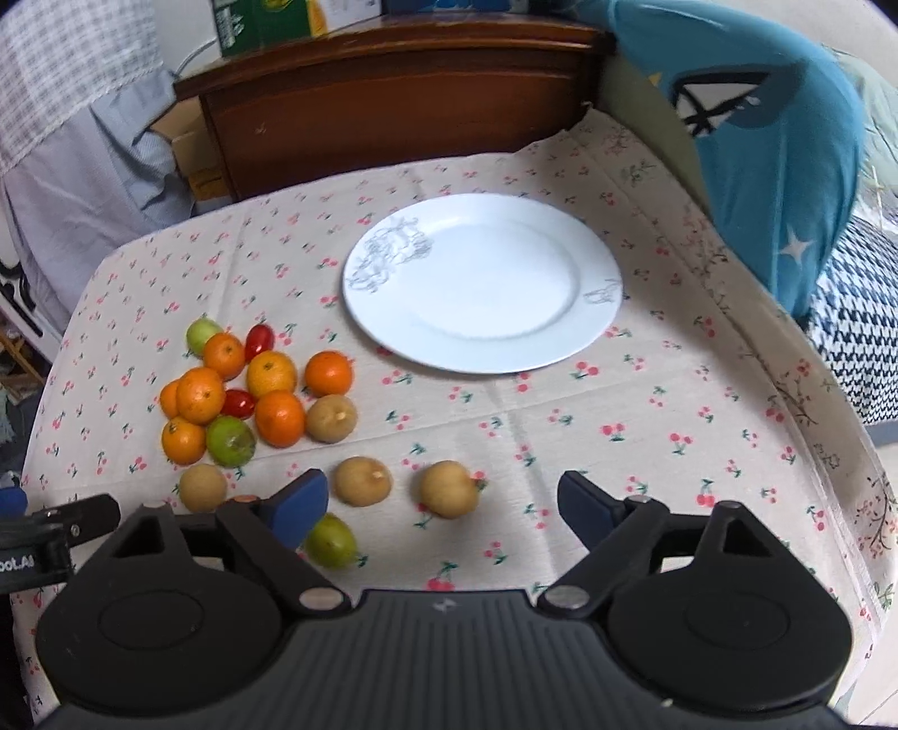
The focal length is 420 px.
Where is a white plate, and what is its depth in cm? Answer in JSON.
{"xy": [475, 282], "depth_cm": 30.5}
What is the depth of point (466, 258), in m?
0.322
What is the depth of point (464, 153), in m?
0.444
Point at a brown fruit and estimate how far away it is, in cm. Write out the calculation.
Position in the image: (331, 416)
Endpoints: (306, 419), (357, 419)
Apparent span = 357 - 306 = 51 px
Real span ~ 2.8 cm
Distance from the camera = focal length * real span / apparent span = 420 * 2.8 / 51 = 23.1 cm
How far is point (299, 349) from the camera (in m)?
0.279
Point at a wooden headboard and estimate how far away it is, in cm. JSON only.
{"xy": [379, 92], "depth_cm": 37.5}
